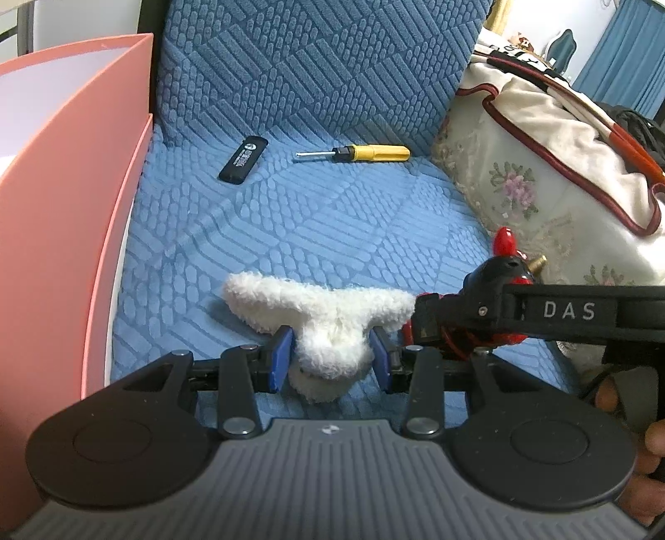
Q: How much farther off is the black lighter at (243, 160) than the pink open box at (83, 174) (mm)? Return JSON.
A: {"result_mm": 163}
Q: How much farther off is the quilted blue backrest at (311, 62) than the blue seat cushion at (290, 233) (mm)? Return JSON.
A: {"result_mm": 38}
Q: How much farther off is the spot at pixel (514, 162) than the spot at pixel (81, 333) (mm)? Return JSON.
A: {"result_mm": 196}
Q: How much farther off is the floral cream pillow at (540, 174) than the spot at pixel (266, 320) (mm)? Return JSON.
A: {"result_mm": 111}
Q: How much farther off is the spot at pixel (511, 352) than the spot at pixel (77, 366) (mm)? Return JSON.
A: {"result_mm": 130}
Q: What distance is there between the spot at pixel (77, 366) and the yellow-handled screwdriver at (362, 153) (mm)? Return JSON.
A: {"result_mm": 328}
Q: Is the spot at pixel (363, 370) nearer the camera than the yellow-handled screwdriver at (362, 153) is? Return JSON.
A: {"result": true}
